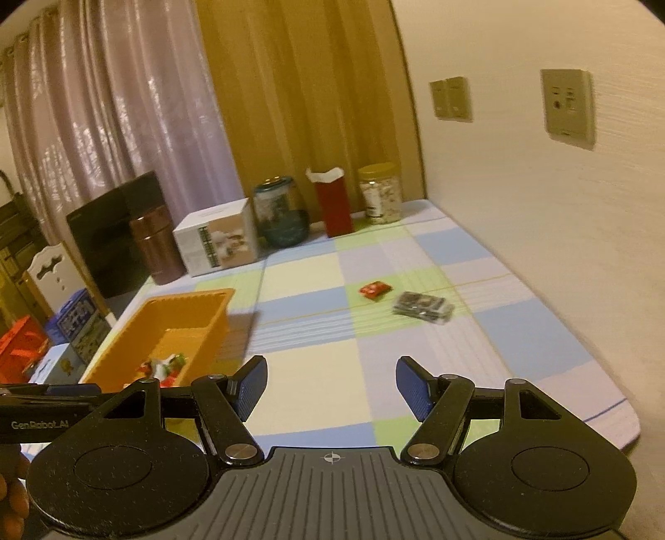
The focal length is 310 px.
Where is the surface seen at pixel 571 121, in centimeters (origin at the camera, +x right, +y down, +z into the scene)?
(27.4, -18.9, 23.4)

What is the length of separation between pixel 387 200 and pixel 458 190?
0.580ft

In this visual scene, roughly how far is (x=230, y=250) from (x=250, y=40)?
56.4 cm

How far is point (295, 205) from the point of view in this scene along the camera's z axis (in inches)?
29.01

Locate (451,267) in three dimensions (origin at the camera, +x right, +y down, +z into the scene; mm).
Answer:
(221, -37, 540)

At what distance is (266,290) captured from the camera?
24.51 inches

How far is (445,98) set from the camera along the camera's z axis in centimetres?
53.2

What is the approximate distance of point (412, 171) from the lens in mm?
821

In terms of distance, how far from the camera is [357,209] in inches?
34.10

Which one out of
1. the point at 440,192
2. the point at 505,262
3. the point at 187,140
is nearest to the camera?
the point at 505,262

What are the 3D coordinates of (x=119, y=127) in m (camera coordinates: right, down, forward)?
(-1.215, -0.922, 1.305)

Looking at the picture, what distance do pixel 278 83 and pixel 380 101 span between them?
0.272m

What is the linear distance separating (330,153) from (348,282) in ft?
1.329

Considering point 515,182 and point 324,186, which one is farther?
point 324,186

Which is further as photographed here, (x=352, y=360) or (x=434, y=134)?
(x=434, y=134)

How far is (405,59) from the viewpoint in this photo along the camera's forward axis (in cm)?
64.7

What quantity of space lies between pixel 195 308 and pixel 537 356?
21.86 inches

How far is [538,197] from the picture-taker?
0.360m

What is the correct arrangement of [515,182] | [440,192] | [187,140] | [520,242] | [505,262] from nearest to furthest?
1. [515,182]
2. [520,242]
3. [505,262]
4. [440,192]
5. [187,140]

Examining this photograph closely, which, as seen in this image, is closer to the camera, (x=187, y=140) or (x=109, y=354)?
(x=109, y=354)

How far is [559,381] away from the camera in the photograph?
0.921 ft

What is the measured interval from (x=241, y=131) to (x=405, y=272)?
560 mm

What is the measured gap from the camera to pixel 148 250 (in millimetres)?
711
